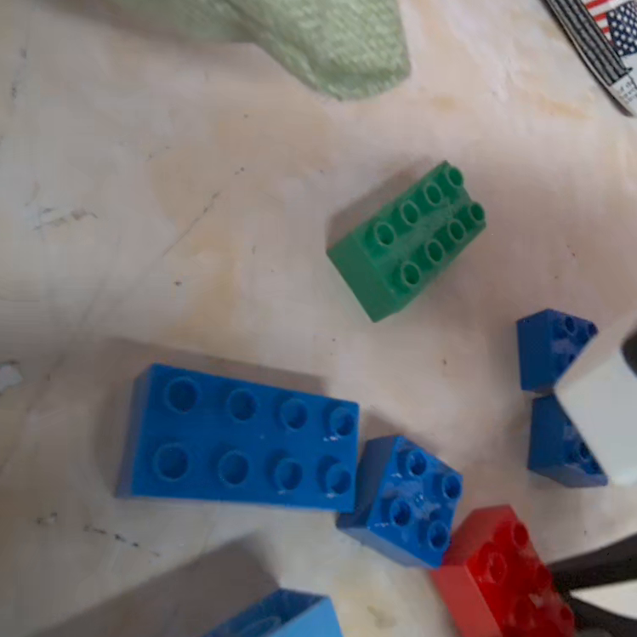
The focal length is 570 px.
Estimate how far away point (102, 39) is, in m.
0.18
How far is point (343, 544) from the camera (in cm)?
19.1
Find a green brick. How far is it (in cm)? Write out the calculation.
Location: (396, 253)
Endpoints: (386, 206), (438, 275)
Span in pixels = √((438 - 386)² + (275 - 206)²) = 86 px
Actual span ≈ 3.0 cm
Distance = focal length · actual span / span in pixels = 570 · 3.0 / 86 = 19.9 cm
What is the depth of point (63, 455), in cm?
14.9
